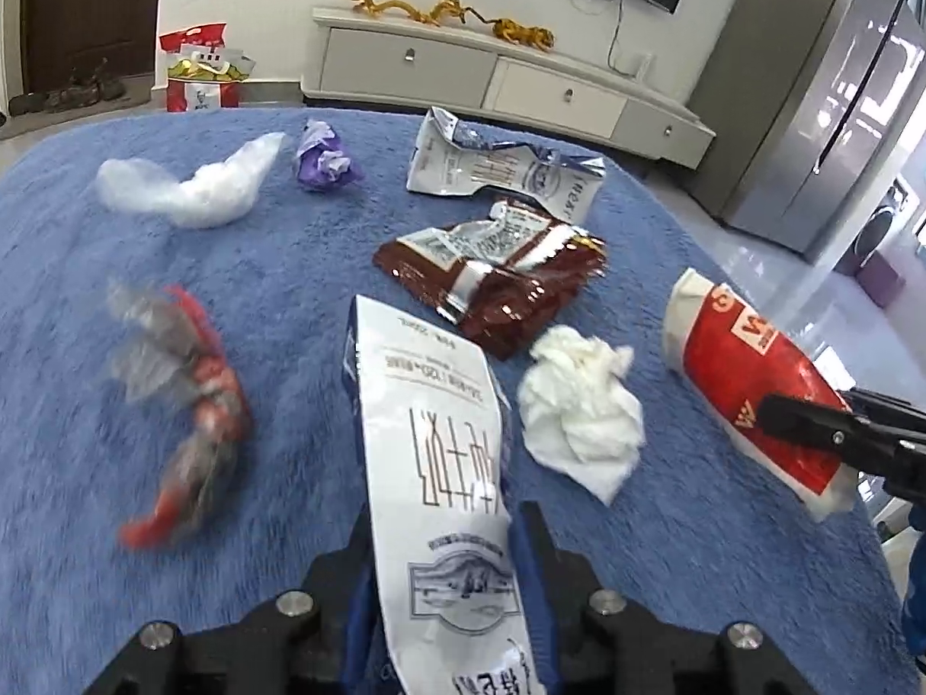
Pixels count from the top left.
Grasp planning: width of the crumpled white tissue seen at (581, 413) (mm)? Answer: Looks like 56 mm.
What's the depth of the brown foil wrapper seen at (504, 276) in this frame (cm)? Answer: About 21.2 cm.
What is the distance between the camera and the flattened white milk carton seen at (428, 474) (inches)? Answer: It's 4.4 in away.
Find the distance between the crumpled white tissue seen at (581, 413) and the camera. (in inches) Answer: Roughly 7.0 in.
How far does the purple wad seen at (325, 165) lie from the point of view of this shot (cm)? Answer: Roughly 24.3 cm.
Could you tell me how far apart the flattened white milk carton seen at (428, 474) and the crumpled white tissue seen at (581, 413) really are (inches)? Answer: It comes to 3.4 in.
